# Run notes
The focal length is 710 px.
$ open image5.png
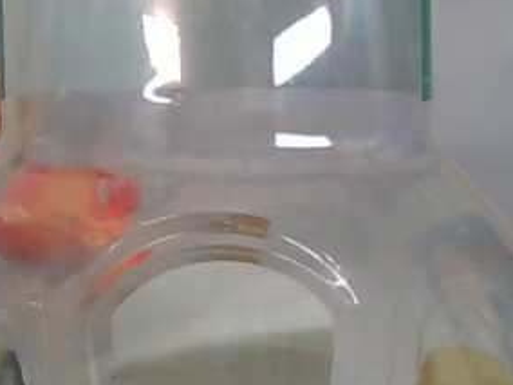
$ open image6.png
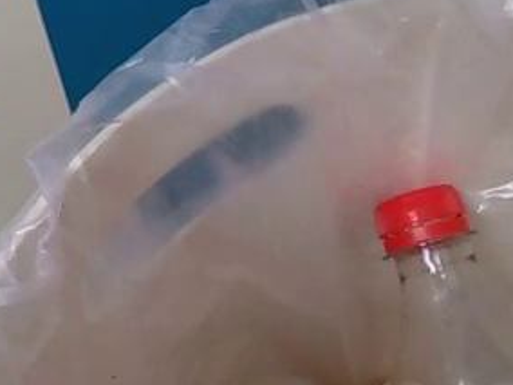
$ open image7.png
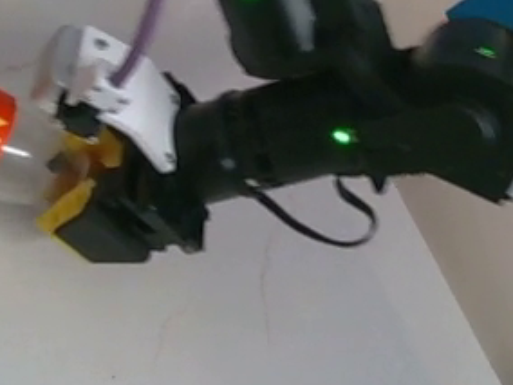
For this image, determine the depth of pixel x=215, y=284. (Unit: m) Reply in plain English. That's 0.548 m.
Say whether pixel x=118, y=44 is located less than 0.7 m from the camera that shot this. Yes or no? Yes.
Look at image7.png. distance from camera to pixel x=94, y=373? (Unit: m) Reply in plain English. I'd say 0.439 m.
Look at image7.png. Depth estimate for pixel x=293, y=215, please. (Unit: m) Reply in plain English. Estimated at 0.659 m.
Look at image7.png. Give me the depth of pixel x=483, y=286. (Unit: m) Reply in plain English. 0.860 m or so.
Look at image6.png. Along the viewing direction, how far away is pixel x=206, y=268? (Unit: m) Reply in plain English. Somewhere near 0.229 m.
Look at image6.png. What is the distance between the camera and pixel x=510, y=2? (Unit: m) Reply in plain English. It's roughly 0.200 m from the lens.
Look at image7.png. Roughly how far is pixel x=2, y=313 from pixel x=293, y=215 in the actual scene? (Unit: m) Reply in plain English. Close to 0.310 m.
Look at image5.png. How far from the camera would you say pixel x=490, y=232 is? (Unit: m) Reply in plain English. 0.466 m.
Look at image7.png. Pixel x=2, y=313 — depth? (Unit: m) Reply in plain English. Roughly 0.412 m.
